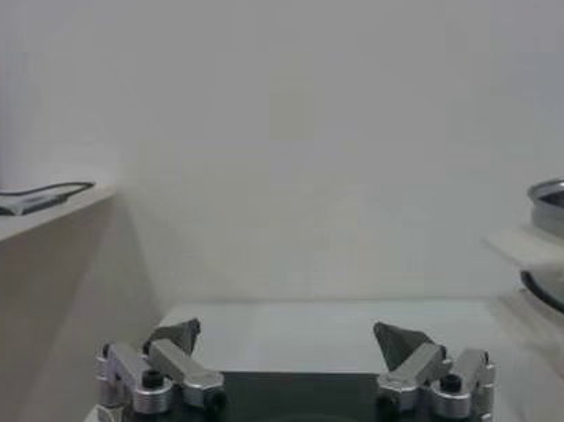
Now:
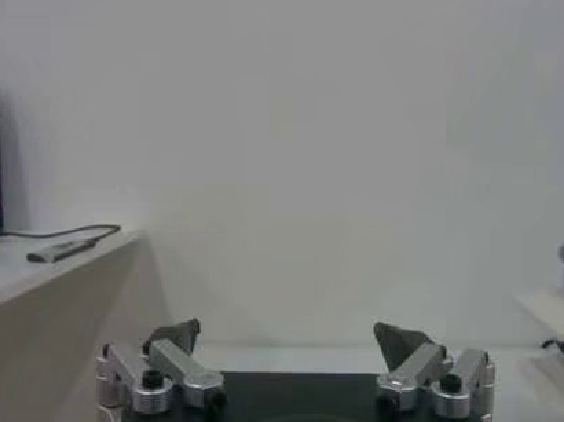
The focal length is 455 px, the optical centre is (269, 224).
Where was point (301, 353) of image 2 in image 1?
[279, 308]
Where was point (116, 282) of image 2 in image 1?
[91, 241]
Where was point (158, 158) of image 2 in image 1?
[131, 113]
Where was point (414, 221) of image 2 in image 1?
[390, 175]
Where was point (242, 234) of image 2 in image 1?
[218, 190]
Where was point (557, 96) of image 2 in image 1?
[533, 47]
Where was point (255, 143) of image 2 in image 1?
[229, 97]
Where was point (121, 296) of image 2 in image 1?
[97, 255]
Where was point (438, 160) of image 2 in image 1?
[414, 112]
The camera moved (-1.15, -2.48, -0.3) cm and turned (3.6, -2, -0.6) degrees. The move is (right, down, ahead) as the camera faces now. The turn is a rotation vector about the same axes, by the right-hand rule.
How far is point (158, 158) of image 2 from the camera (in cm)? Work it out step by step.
Match in image 1: (131, 113)
Lens distortion: small
With the camera's turn undone = (131, 113) rotated by (-3.6, 2, 0.6) degrees = (151, 142)
Disparity in y = 142 - 158 = -16 px
Pixels from centre = 142 - 224 = -82 px
Depth = (focal length * move down - pixels from centre * move ahead) / disparity = (455 * (-2.48) - (-82) * (-0.3)) / (-16) = (-1128.4 - 24.6) / (-16) = -1153 / (-16) = 72.1 cm
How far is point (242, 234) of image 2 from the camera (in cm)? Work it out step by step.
Match in image 1: (218, 190)
Lens distortion: small
With the camera's turn undone = (218, 190) rotated by (-3.6, 2, 0.6) degrees = (234, 218)
Disparity in y = 218 - 234 = -16 px
Pixels from centre = 218 - 224 = -6 px
Depth = (focal length * move down - pixels from centre * move ahead) / disparity = (455 * (-2.48) - (-6) * (-0.3)) / (-16) = (-1128.4 - 1.8) / (-16) = -1130.2 / (-16) = 70.6 cm
